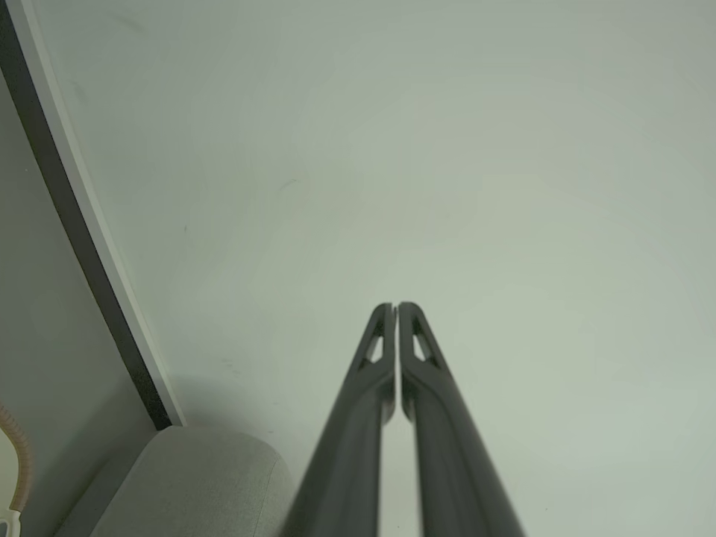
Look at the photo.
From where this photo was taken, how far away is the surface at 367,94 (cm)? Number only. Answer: 48.5
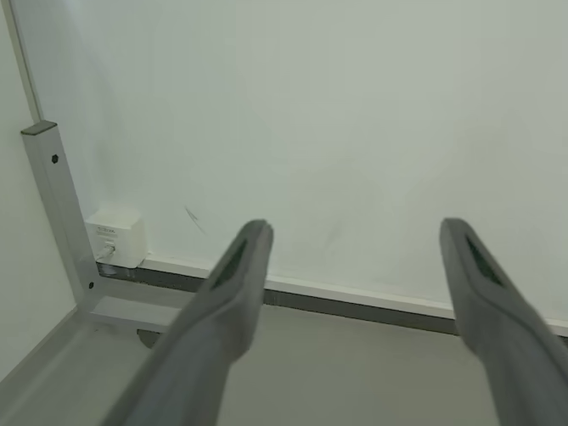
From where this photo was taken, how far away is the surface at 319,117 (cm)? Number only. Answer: 60.8
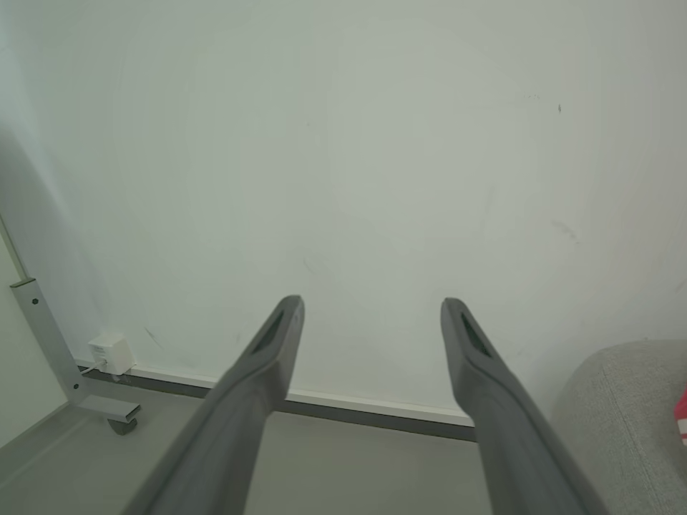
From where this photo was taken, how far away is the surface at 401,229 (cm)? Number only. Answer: 56.4
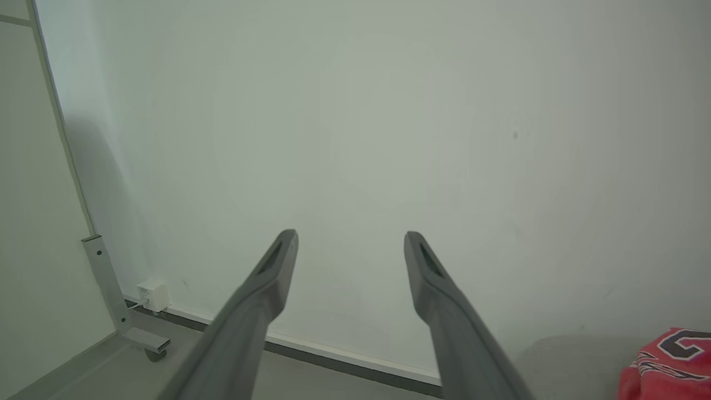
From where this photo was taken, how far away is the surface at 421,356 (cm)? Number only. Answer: 62.2
